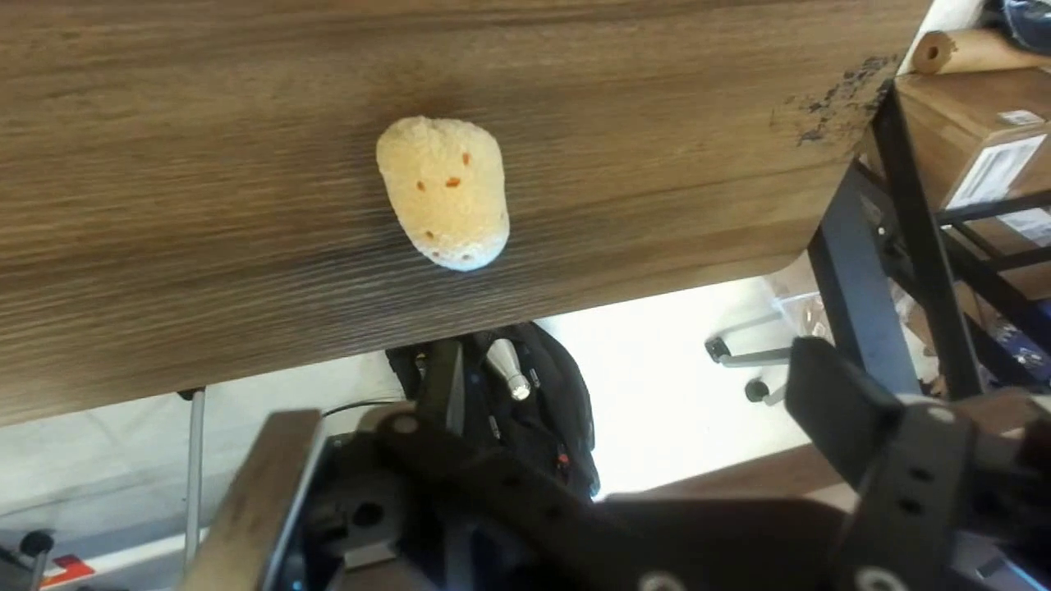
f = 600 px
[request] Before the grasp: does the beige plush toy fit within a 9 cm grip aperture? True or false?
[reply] true
